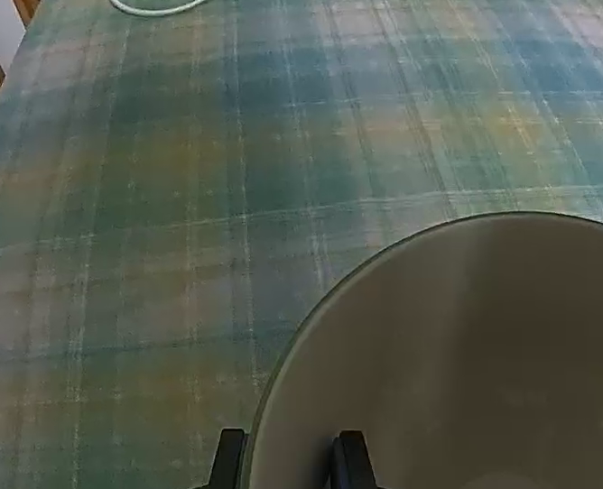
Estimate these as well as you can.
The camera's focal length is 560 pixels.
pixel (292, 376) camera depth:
10.5 cm.
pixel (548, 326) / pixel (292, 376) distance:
7.2 cm.
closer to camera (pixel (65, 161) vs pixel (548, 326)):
Pixel (548, 326).
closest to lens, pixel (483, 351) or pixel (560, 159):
Pixel (483, 351).
